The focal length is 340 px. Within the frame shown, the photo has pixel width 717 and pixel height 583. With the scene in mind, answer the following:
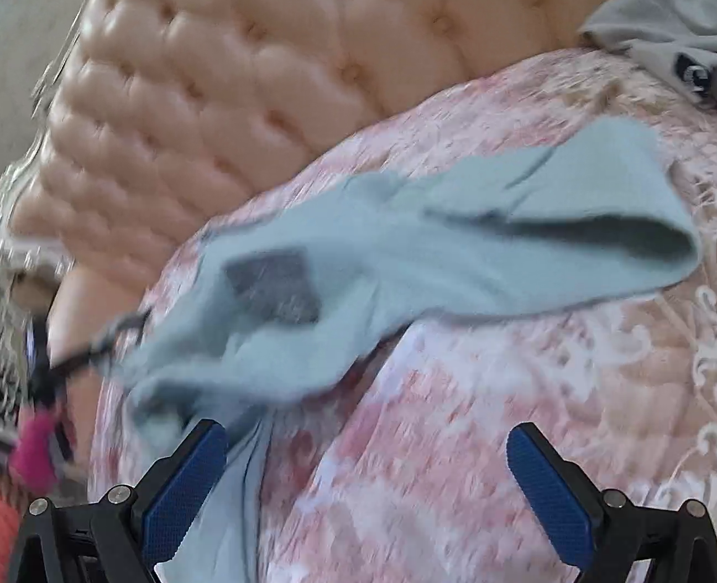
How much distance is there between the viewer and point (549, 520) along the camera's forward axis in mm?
61

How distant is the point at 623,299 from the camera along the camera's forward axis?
10.9 centimetres

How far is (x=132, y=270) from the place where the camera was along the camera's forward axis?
0.715 metres

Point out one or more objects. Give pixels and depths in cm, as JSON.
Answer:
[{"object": "pale blue-grey garment", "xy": [426, 253], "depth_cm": 18.2}, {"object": "tufted peach headboard", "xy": [239, 65], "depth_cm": 37.1}]

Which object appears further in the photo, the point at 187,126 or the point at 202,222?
the point at 202,222

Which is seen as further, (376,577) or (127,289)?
(127,289)

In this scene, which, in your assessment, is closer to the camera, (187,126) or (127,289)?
(187,126)

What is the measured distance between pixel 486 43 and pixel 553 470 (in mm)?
447

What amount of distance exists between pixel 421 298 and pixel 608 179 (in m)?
0.120

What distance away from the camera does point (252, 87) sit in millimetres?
397

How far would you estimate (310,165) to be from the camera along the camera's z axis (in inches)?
17.98

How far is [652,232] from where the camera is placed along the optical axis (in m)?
0.112

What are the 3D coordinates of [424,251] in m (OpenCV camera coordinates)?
(0.035, -0.022, 0.182)

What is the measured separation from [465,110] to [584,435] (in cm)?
27.5

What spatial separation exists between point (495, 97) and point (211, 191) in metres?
0.471

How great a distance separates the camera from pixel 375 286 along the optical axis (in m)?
0.193

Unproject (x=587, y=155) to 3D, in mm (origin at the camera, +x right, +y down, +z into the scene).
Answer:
(125, -79, 148)

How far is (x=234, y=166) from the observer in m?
0.501
